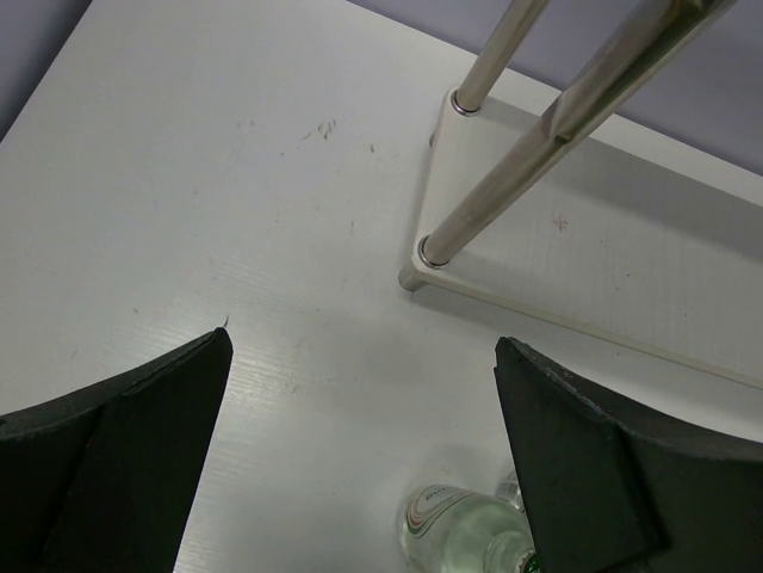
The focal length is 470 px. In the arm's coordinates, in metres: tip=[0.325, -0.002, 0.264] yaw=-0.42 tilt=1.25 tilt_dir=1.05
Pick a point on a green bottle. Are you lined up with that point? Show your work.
Green bottle: pixel (457, 530)
Where the gripper would land, going straight down: (289, 414)
Error right in the picture ≈ 0.095 m
Error up in the picture ≈ -0.075 m
Picture right, in the arm's axes = (cos(yaw), sin(yaw)) = (cos(-0.42), sin(-0.42)) = (0.913, -0.408)
Picture up, in the arm's axes = (-sin(yaw), cos(yaw)) = (0.408, 0.913)
Move = error right × picture right + error up × picture up = 0.095 × (0.913, -0.408) + (-0.075) × (0.408, 0.913) = (0.056, -0.107) m
Target = tip + move = (0.325, -0.002) + (0.056, -0.107) = (0.381, -0.109) m
Length of the move = √(0.056² + (-0.107)²) = 0.121 m
Lined up (within 0.02 m)? 0.121 ≥ 0.02, so no
